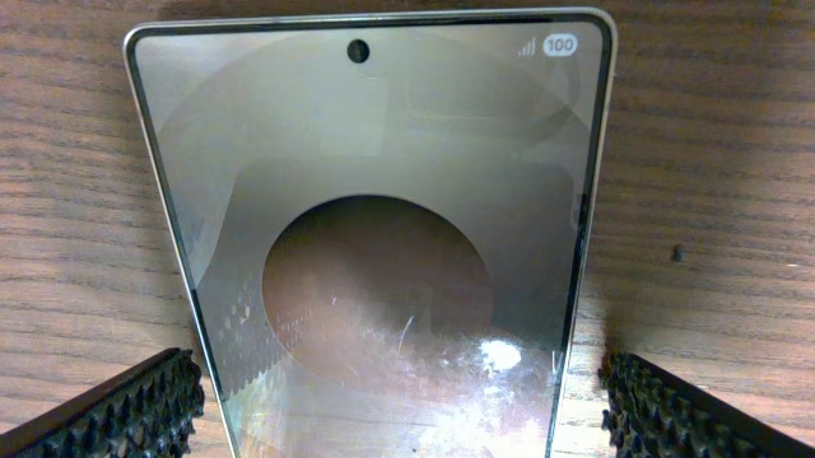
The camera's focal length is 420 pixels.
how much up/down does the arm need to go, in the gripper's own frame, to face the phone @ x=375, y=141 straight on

5.5 cm up

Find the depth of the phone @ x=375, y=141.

6.7 cm

